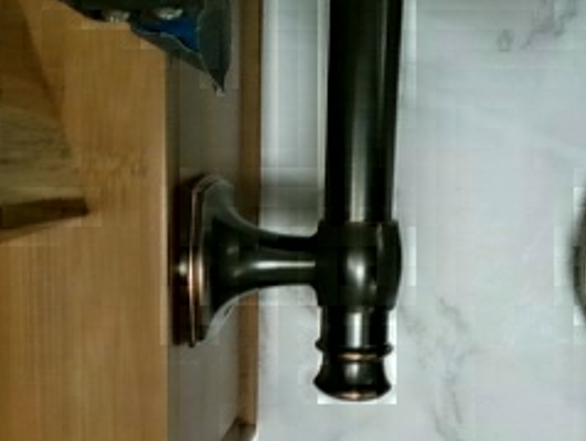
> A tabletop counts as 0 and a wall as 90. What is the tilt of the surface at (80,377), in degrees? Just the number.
1
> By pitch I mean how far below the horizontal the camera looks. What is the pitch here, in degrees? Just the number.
79
